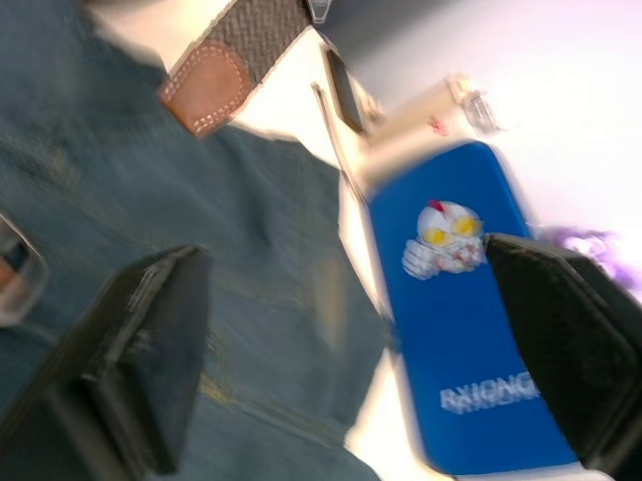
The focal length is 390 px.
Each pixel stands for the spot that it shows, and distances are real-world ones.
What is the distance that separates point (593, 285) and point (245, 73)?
16.5 centimetres

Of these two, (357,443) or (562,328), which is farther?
(357,443)

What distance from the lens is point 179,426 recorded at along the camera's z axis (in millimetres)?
71

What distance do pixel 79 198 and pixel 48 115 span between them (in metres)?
0.045

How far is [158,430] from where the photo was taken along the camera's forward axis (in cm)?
6.5

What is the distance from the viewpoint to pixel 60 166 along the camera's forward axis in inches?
7.93

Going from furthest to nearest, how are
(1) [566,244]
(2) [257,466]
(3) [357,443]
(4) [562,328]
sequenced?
(1) [566,244], (3) [357,443], (2) [257,466], (4) [562,328]

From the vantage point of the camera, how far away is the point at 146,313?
64 mm

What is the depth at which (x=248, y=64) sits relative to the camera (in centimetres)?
18.4

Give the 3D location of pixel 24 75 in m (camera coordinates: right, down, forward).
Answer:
(-0.150, -0.081, 0.200)

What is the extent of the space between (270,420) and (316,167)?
245 millimetres

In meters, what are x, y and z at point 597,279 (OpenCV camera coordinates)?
(0.049, 0.008, 0.069)

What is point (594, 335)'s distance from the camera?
0.207 ft

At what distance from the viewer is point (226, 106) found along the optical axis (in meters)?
0.183

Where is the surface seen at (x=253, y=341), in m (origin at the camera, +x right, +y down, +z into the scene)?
(-0.046, 0.073, 0.273)

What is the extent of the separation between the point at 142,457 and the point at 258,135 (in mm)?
325

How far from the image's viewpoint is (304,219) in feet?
1.208

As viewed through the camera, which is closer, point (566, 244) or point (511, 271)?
point (511, 271)

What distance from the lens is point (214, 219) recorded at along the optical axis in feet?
0.935

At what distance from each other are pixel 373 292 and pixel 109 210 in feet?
0.993

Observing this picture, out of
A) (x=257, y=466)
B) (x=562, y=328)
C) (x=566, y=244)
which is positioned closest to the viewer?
(x=562, y=328)

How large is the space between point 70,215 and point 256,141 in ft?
0.613

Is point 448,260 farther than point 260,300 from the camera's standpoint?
Yes
